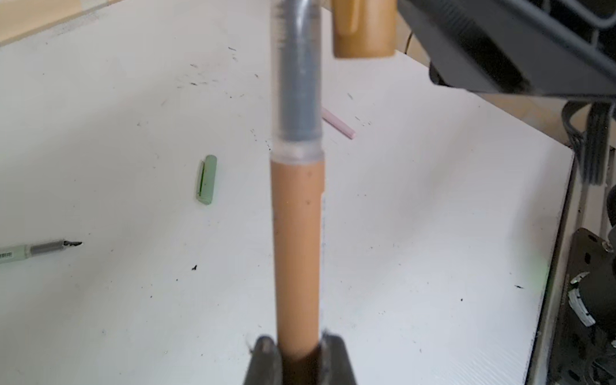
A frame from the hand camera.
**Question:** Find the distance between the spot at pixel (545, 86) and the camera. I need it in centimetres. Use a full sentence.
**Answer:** The camera sees the spot at pixel (545, 86) at a depth of 10cm.

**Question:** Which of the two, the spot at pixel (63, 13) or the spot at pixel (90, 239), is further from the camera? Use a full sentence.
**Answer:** Between the spot at pixel (63, 13) and the spot at pixel (90, 239), the one lying at greater depth is the spot at pixel (63, 13).

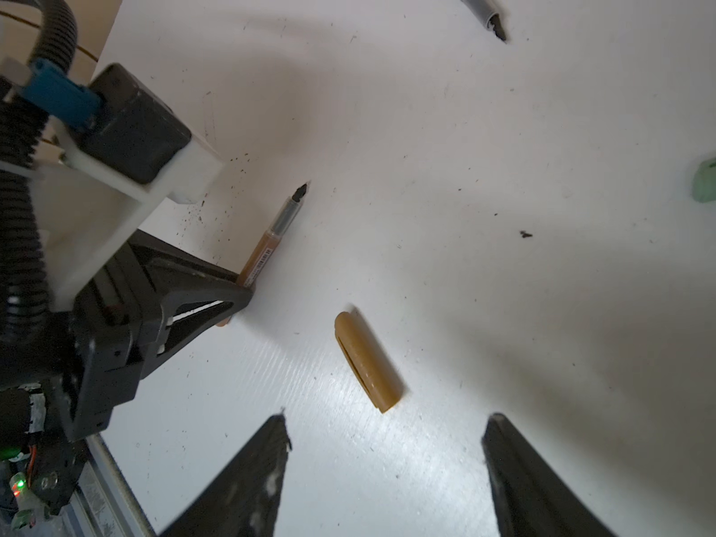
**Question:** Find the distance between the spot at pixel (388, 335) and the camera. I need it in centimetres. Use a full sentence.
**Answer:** The camera sees the spot at pixel (388, 335) at a depth of 18cm.

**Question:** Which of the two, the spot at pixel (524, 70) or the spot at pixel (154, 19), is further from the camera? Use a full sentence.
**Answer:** Between the spot at pixel (524, 70) and the spot at pixel (154, 19), the one lying at greater depth is the spot at pixel (154, 19).

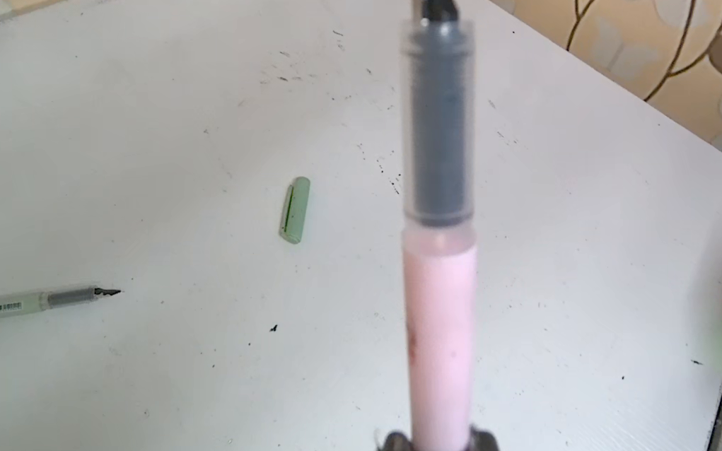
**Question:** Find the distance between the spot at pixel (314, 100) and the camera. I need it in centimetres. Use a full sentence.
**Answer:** The camera sees the spot at pixel (314, 100) at a depth of 48cm.

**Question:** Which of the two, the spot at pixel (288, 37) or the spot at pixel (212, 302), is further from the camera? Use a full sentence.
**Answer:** Between the spot at pixel (288, 37) and the spot at pixel (212, 302), the one lying at greater depth is the spot at pixel (288, 37).

